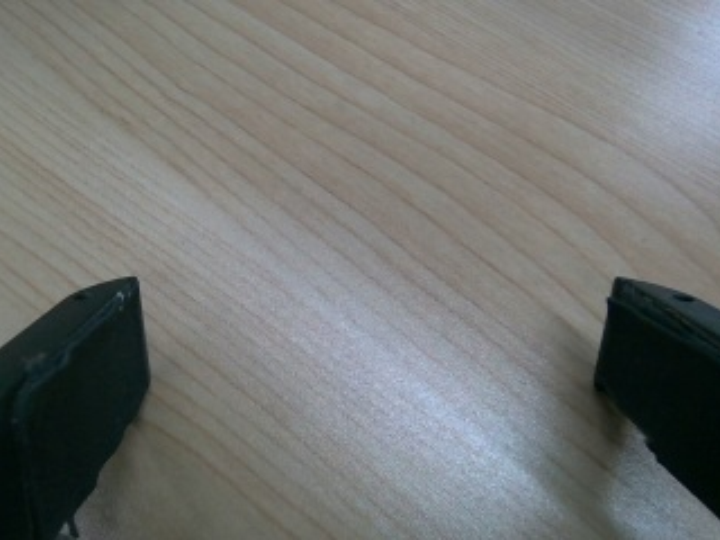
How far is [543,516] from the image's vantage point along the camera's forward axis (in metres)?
0.090

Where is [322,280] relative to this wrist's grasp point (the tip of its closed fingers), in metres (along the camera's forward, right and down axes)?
(-0.004, -0.010, -0.004)

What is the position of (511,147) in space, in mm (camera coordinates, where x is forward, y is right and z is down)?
(129, 39, -32)

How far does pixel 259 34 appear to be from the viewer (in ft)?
0.474

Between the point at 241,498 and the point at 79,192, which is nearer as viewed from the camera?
the point at 241,498

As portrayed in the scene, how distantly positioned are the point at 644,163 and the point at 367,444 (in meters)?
0.099

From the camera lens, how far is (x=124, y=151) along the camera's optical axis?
122 millimetres

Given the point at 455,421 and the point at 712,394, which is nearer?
the point at 712,394

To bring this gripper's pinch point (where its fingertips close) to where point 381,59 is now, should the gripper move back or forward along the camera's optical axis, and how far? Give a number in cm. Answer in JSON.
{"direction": "forward", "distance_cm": 2.9}

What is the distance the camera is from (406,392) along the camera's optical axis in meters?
0.098

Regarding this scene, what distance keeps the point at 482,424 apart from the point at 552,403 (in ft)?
0.049

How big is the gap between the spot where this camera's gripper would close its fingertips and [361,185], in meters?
0.028

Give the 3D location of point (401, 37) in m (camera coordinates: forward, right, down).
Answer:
(0.146, 0.012, -0.069)

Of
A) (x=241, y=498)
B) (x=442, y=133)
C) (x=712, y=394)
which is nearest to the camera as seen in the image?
(x=712, y=394)

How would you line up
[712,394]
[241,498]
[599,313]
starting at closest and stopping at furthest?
[712,394]
[241,498]
[599,313]

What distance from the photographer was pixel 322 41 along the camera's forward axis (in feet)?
0.473

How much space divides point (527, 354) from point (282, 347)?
5.1 cm

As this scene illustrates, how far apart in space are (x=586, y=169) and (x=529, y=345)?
0.051 metres

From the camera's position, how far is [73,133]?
12.4 centimetres

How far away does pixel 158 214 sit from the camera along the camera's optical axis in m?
0.114

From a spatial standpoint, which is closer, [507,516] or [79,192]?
[507,516]

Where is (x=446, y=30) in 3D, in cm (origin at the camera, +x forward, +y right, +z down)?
(14.9, 2.6, -7.2)

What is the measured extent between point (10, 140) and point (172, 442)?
0.093 metres

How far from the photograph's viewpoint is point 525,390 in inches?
3.94

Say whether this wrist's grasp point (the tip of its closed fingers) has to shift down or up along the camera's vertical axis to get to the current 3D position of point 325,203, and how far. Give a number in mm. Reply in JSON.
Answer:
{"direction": "up", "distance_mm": 22}

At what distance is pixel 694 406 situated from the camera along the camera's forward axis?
69 mm

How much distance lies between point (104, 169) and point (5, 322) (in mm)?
43
